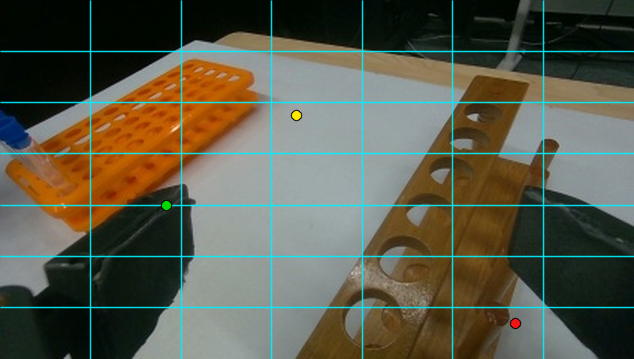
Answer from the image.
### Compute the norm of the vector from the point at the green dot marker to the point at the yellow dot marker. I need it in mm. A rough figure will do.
The point at the yellow dot marker lies at a distance from the point at the green dot marker of about 325 millimetres.

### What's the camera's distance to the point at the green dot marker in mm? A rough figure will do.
The point at the green dot marker lies at roughly 73 millimetres from the camera.

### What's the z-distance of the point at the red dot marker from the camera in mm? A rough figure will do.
In camera coordinates, the point at the red dot marker has a depth of 192 millimetres.

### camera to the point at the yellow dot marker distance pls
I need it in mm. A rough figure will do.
The depth of the point at the yellow dot marker is 386 millimetres.

